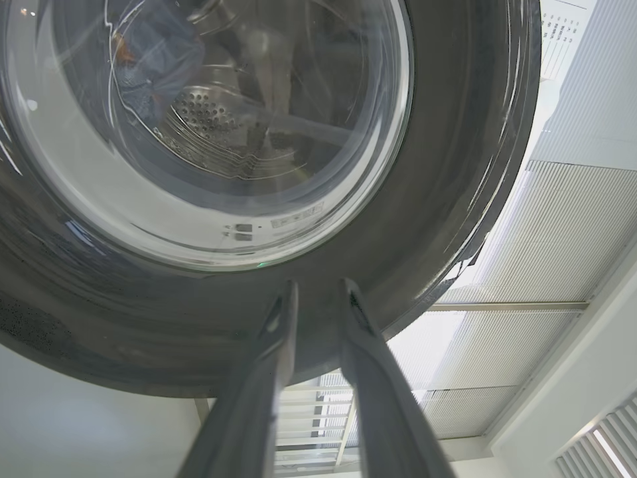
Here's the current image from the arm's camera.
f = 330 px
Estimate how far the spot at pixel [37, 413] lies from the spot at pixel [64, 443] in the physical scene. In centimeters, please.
I get 13.4 cm.
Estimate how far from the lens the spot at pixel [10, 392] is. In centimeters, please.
The spot at pixel [10, 392] sits about 57.1 cm away.
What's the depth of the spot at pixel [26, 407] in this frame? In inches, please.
The camera is 24.1 in from the spot at pixel [26, 407].
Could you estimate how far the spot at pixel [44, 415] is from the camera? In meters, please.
Roughly 0.665 m.
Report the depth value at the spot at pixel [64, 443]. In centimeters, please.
Approximately 72.0 cm.
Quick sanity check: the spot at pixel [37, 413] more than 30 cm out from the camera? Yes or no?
Yes.
